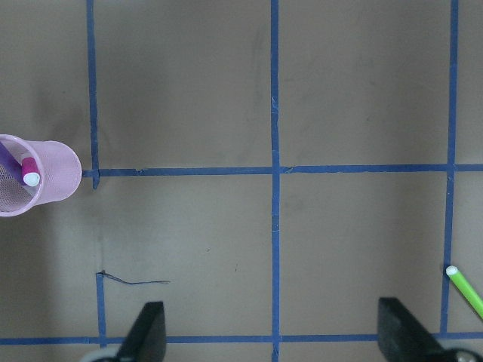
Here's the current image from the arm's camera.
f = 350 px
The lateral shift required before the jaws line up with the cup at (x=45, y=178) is 22.0 cm left.
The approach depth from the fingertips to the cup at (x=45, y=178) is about 20.8 cm.
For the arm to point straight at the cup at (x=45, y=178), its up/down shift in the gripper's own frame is 4.0 cm up.
